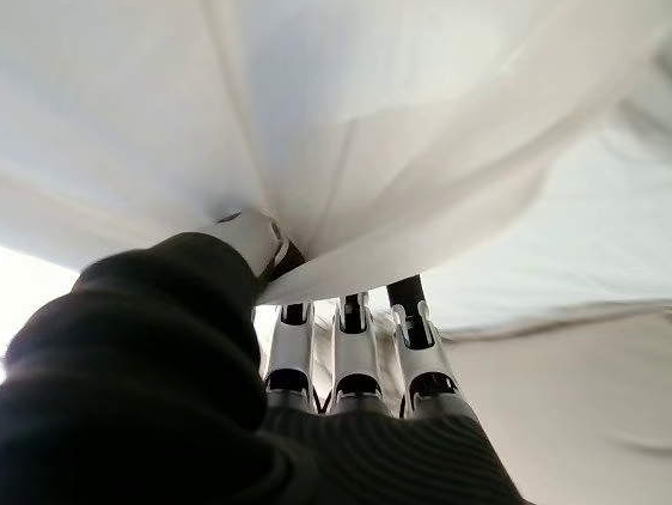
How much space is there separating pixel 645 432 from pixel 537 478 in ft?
0.539

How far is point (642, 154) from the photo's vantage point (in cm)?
29.4

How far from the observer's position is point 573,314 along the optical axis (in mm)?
476

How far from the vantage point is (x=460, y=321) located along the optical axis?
0.592 meters

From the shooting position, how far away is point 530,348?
525mm

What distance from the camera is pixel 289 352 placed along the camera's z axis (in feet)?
0.359

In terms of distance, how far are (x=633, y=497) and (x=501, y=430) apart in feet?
0.491

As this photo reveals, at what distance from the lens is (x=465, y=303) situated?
547 millimetres

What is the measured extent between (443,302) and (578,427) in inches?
8.28

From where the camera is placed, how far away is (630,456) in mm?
493

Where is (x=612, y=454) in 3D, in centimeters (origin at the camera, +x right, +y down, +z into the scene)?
(33.0, 23.9, 50.4)

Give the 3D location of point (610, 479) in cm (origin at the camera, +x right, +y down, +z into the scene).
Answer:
(33.6, 27.6, 51.8)

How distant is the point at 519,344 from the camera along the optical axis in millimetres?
538

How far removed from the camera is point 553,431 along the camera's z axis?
54.1 centimetres

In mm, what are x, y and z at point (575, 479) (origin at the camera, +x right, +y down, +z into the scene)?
(308, 291, 543)

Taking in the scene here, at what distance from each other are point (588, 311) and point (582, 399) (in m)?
0.114
